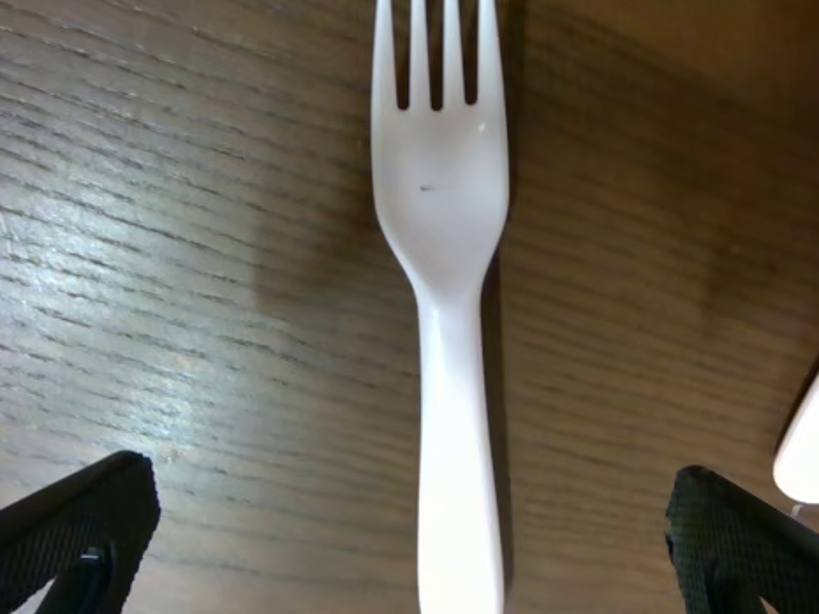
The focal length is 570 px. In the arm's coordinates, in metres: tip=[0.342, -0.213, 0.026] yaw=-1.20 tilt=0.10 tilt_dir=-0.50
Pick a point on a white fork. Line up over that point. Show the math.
White fork: pixel (441, 180)
Going straight down, the gripper lands at: (394, 388)
Error right in the picture ≈ 0.009 m
Error up in the picture ≈ 0.048 m
Picture right, in the arm's axes = (cos(yaw), sin(yaw)) = (cos(-1.20), sin(-1.20)) = (0.362, -0.932)
Picture up, in the arm's axes = (-sin(yaw), cos(yaw)) = (0.932, 0.362)
Move = error right × picture right + error up × picture up = 0.009 × (0.362, -0.932) + 0.048 × (0.932, 0.362) = (0.048, 0.009) m
Target = tip + move = (0.342, -0.213) + (0.048, 0.009) = (0.390, -0.204) m
Distance to move = √(0.048² + 0.009²) = 0.049 m
Lined up before moving (within 0.02 m)? 0.049 ≥ 0.02, so no
